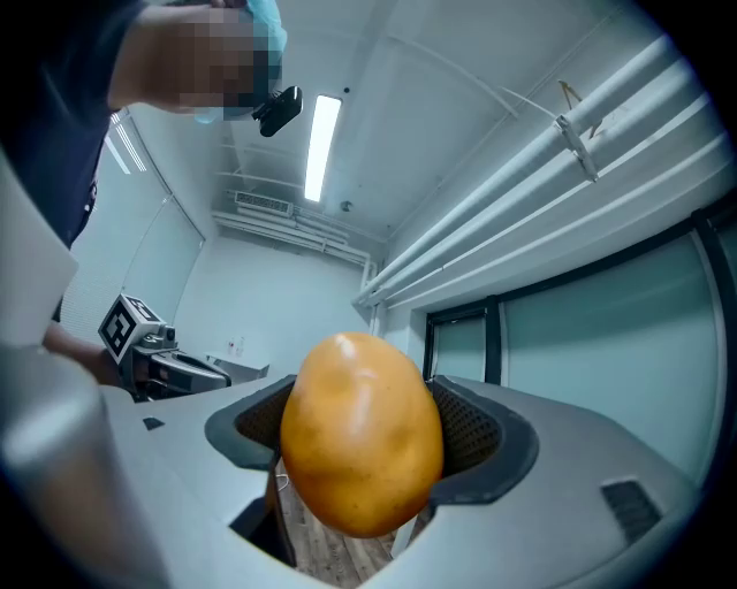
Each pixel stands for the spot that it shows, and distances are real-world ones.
d(the spot at [207, 266], the spot at [313, 277]):
1.92 m
the spot at [207, 266] distance from viewpoint:
2.36 m
camera-to-spot at [454, 157] distance:
1.61 m
the spot at [263, 169] range from camera:
2.07 m
more distant of the spot at [313, 277] / the spot at [291, 338]:
the spot at [313, 277]
